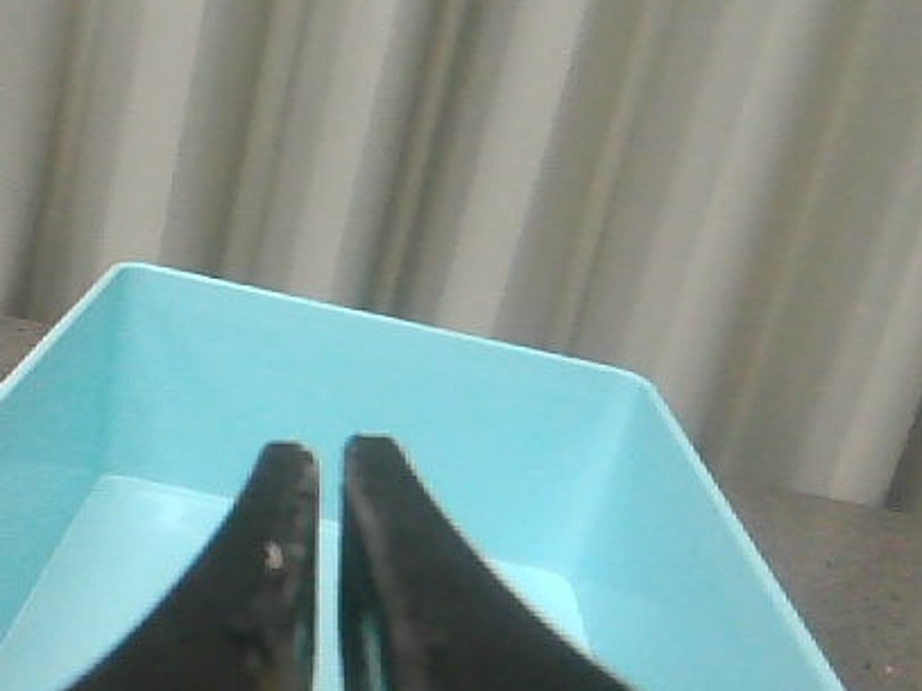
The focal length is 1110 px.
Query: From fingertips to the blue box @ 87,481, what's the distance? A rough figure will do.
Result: 39 cm
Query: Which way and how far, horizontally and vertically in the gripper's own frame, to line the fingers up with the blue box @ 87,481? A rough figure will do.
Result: left by 10 cm and down by 19 cm
